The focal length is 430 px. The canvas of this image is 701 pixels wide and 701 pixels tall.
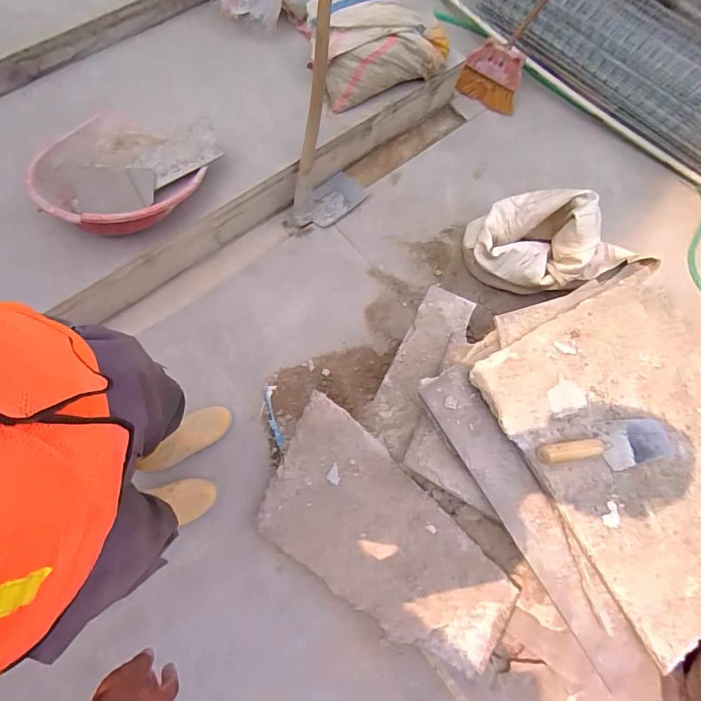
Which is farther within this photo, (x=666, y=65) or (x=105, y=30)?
(x=666, y=65)

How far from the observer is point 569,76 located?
1.591 meters

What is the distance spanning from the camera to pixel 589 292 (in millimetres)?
1115

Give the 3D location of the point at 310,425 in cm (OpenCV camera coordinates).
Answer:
(-11.0, 17.8, 111.3)

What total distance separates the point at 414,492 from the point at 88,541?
2.641ft

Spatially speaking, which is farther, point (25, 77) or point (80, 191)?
point (25, 77)

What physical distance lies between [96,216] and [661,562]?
4.537 ft

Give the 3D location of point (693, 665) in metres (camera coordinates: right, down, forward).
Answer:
(0.719, 0.656, 1.134)

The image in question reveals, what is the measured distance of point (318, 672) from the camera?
45.22 inches

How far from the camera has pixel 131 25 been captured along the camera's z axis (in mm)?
1306

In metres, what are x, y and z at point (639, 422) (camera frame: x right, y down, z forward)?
(0.581, 0.134, 0.996)

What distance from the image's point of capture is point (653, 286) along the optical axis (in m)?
1.126

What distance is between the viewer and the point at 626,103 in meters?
1.594

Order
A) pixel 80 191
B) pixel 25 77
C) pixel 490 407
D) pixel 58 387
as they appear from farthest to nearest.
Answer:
1. pixel 25 77
2. pixel 80 191
3. pixel 490 407
4. pixel 58 387

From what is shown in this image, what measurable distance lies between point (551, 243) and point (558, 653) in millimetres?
1015

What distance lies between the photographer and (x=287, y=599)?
115.1 centimetres

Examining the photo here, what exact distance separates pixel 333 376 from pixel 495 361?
49.7cm

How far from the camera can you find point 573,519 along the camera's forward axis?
3.026 ft

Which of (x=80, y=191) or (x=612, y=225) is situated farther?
(x=612, y=225)

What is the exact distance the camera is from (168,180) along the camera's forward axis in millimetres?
1122

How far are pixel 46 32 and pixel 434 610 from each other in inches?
79.47

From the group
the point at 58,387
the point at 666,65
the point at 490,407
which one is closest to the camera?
the point at 58,387

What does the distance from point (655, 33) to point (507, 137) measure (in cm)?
52.9
